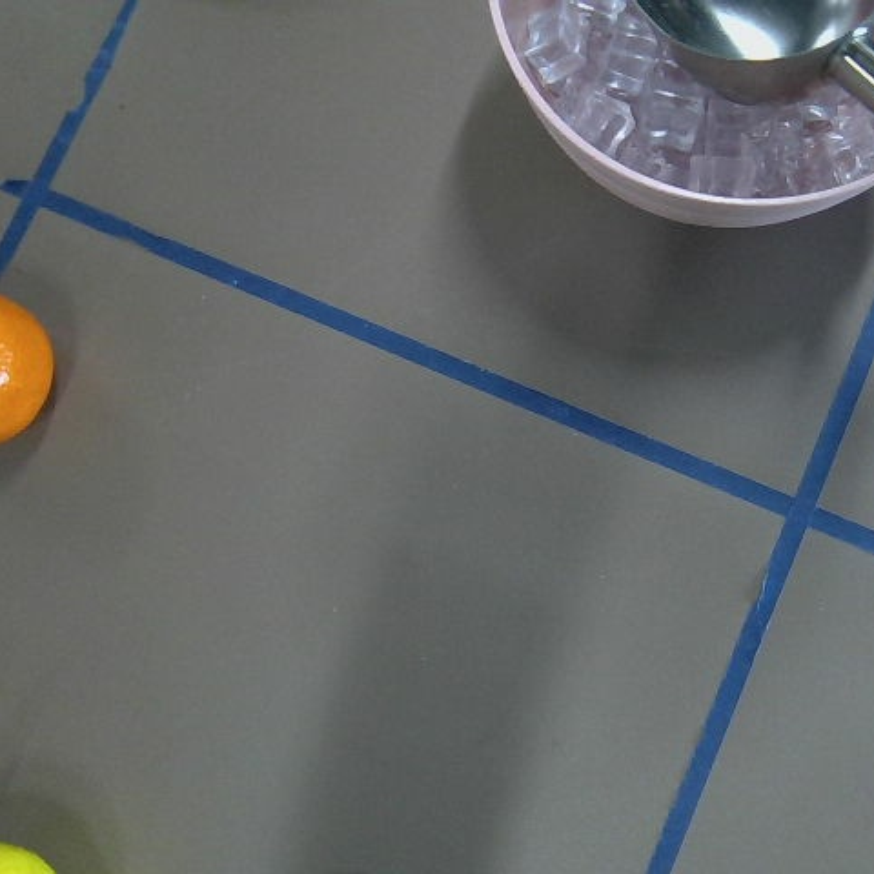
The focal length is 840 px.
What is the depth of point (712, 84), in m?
0.326
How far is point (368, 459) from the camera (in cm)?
39.2
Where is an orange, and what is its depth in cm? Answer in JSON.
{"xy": [11, 354], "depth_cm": 36.9}
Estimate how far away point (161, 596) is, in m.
0.387
